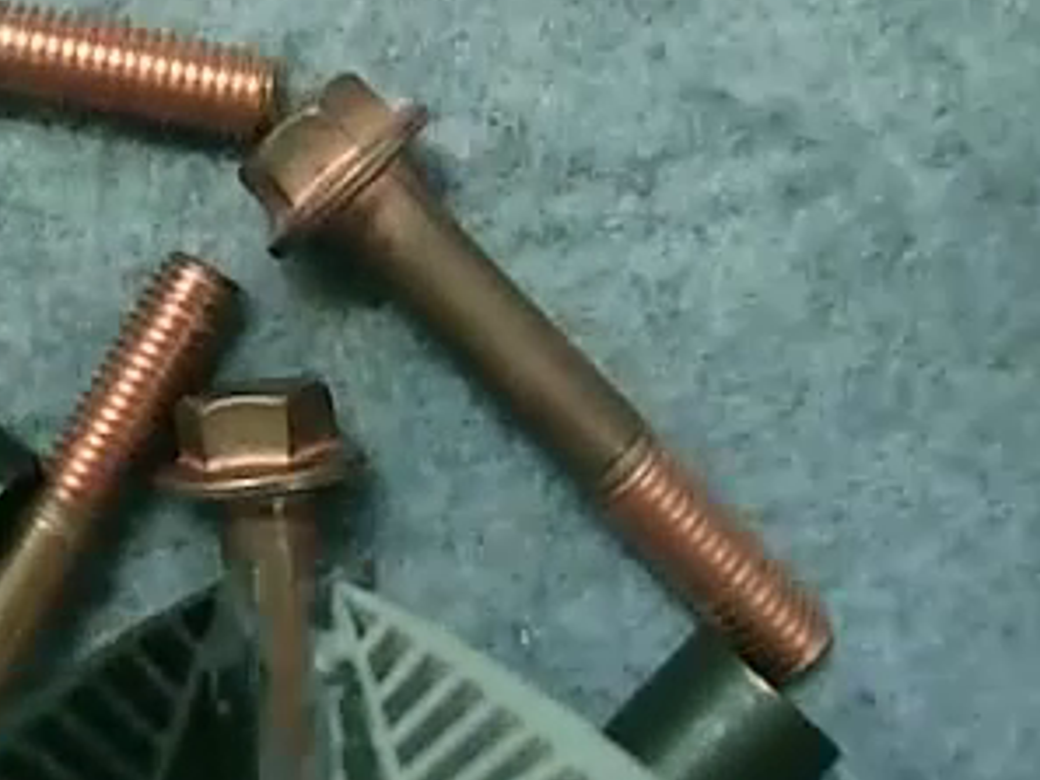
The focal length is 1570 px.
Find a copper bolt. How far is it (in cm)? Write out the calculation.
Pixel: (334, 180)
Endpoints: (298, 116), (690, 604)
Span in the image = sqrt((690 - 298)^2 + (604 - 116)^2) = 626 px
Real span: about 6.3 cm
Distance = focal length * real span / span in the image = 1570 * 6.3 / 626 = 15.8 cm
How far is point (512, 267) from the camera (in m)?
0.161
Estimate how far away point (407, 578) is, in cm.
16.2
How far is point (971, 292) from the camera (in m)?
0.161
